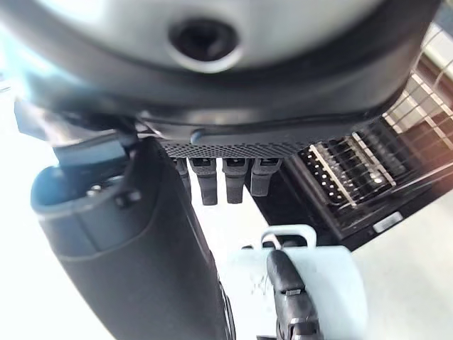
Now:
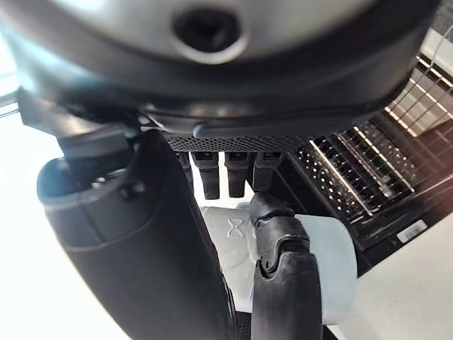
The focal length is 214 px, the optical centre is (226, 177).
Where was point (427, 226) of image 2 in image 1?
[402, 218]
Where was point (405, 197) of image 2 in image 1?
[385, 190]
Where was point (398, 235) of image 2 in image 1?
[375, 225]
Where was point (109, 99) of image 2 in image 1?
on the gripper
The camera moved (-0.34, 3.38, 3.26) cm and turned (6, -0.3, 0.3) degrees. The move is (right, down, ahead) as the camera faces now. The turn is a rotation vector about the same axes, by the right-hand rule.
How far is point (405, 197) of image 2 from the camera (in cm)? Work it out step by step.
Match in image 1: (385, 190)
Lens distortion: small
Without the rotation = (385, 190) rotated by (-6, 0.3, -0.3) degrees = (389, 212)
Parallax in x = 389 - 405 = -16 px
Pixels from centre = 389 - 226 = 163 px
Depth = (focal length · move right - pixels from centre · move ahead) / parallax = (214 · (-0.34) - 163 · 3.26) / (-16) = (-72.76 - 531.38) / (-16) = -604.14 / (-16) = 37.8 cm
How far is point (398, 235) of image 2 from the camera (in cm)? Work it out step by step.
Match in image 1: (375, 225)
Lens distortion: small
Without the rotation = (375, 225) rotated by (-6, 0.3, -0.3) degrees = (381, 249)
Parallax in x = 381 - 398 = -17 px
Pixels from centre = 381 - 226 = 155 px
Depth = (focal length · move right - pixels from centre · move ahead) / parallax = (214 · (-0.34) - 155 · 3.26) / (-17) = (-72.76 - 505.3) / (-17) = -578.06 / (-17) = 34.0 cm
